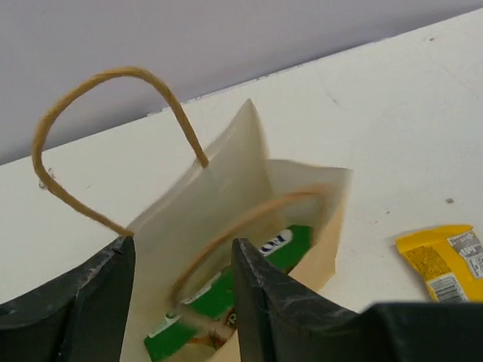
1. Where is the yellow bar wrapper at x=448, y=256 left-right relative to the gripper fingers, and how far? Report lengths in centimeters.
Something like 22.0 centimeters to the right.
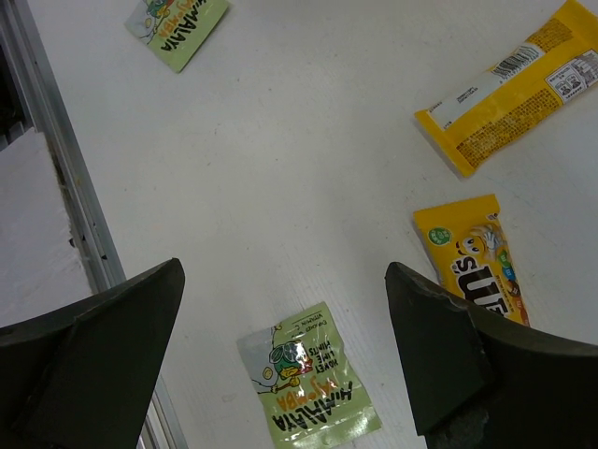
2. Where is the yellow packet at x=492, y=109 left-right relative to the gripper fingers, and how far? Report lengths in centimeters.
Something like 15.1 centimeters to the right.
